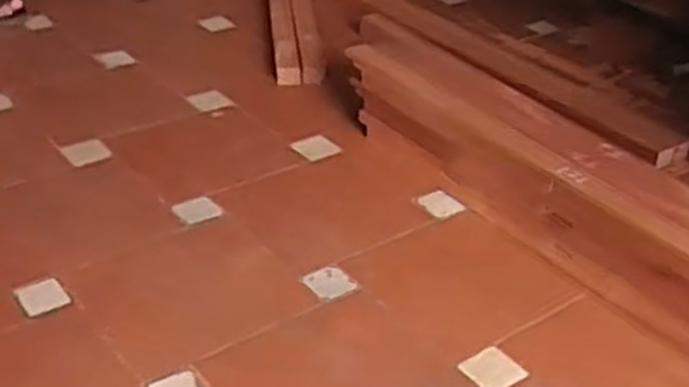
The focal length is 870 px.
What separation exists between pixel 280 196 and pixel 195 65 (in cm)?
58.2

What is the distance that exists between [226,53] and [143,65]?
190 mm

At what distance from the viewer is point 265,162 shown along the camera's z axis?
1695mm

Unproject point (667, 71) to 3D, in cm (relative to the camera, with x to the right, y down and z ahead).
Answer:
(76.7, -29.1, 200.9)

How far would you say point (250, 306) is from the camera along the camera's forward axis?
4.376ft

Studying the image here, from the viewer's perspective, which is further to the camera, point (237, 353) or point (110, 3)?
point (110, 3)

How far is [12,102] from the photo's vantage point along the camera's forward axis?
189.4cm

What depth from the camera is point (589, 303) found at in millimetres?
1347

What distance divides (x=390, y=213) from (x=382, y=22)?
803 mm

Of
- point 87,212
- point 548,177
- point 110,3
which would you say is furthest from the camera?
point 110,3

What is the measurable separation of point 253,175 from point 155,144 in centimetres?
22.3

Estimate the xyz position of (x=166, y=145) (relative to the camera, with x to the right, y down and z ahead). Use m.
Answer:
(-0.342, -0.090, 1.739)

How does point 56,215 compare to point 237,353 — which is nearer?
point 237,353

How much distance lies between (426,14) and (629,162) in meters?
1.002

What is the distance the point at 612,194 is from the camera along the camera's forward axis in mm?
1325

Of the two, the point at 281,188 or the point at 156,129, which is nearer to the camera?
the point at 281,188

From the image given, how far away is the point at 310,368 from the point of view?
121.9 cm

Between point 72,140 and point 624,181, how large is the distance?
1.041 metres

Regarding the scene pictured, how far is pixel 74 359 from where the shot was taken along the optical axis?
123.9 cm

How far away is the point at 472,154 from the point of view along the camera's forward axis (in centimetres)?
152.3

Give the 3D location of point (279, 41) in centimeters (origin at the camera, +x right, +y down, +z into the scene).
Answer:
(-14.9, -35.7, 209.8)

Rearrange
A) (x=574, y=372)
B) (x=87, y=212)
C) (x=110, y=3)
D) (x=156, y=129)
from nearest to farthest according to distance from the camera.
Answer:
(x=574, y=372) → (x=87, y=212) → (x=156, y=129) → (x=110, y=3)

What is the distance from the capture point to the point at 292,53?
204.9cm
